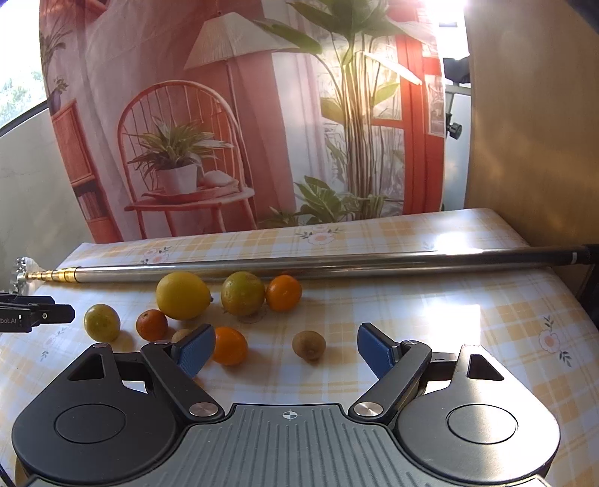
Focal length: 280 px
Question: From this photo, how wide is the smooth orange at (283, 291) in inches?
Answer: A grasp on the smooth orange at (283, 291) requires a jaw opening of about 1.5 in.

Question: Who's farther from the camera here, the kiwi at (309, 344) or the big lemon at (182, 295)?
Answer: Depth comparison of the kiwi at (309, 344) and the big lemon at (182, 295): the farther is the big lemon.

Question: Give your best guess for how wide the kiwi at (309, 344) is. (Unit: inches)
Answer: The kiwi at (309, 344) is approximately 1.1 in in width.

Question: How far off is the smooth orange at (283, 291) from whoever took this picture in inches?
Answer: The camera is separated from the smooth orange at (283, 291) by 11.4 in.

